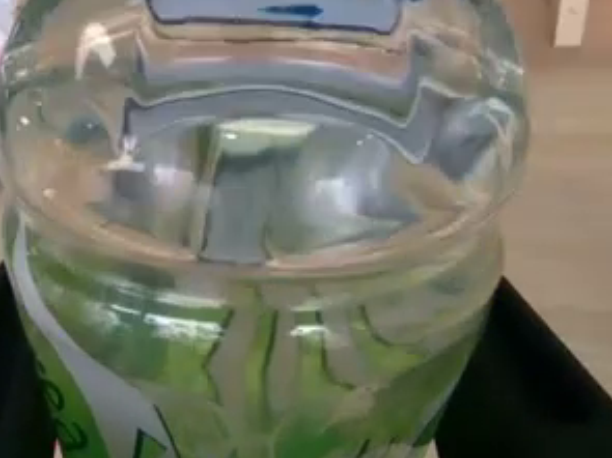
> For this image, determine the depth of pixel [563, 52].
Maybe 543 millimetres.
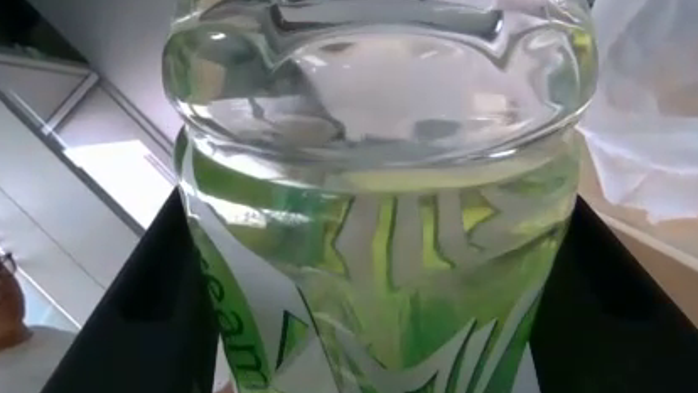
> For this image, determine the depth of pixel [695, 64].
Maybe 559 millimetres.
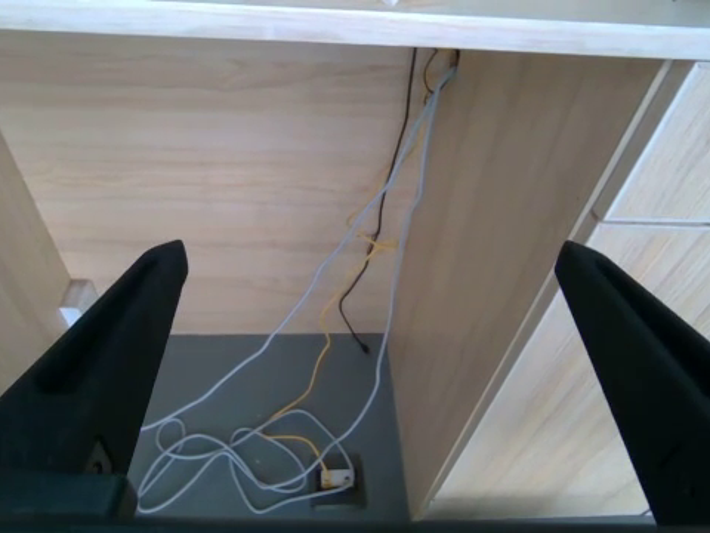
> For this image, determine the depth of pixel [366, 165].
Maybe 913 millimetres.
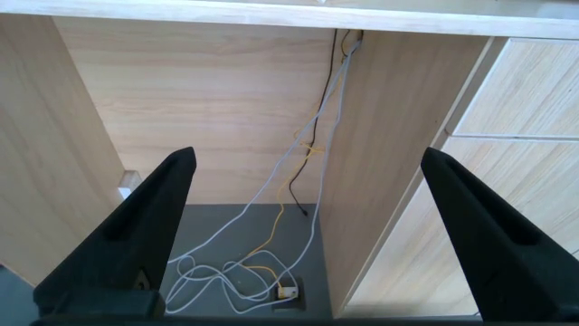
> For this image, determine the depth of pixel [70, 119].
Maybe 788 millimetres.
